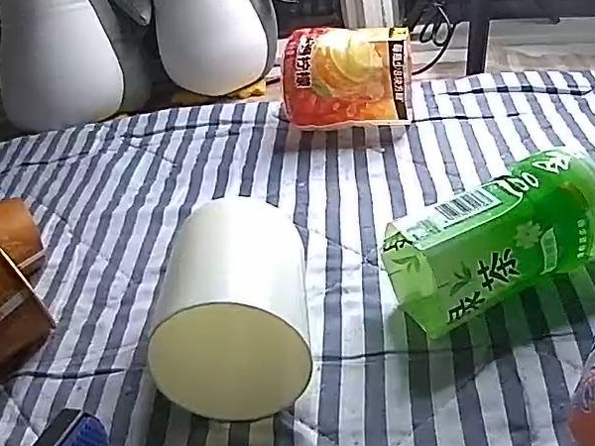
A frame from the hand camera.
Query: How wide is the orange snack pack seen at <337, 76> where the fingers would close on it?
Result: 3.9 inches
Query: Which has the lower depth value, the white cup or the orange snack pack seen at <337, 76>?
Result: the white cup
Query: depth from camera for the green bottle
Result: 11.7 inches
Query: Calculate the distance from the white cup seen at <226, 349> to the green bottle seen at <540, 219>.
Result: 6.4 inches
